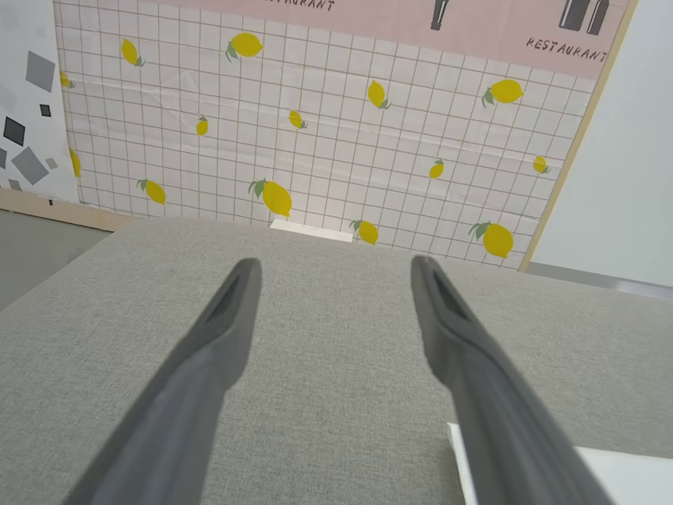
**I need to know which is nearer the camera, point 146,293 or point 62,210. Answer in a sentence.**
That's point 146,293.

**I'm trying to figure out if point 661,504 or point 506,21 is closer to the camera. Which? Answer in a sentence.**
Point 661,504 is in front.

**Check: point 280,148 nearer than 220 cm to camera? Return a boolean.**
true

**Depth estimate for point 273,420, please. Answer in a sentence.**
I'd estimate 25.1 cm.

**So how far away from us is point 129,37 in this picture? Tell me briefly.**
Around 84.0 cm.

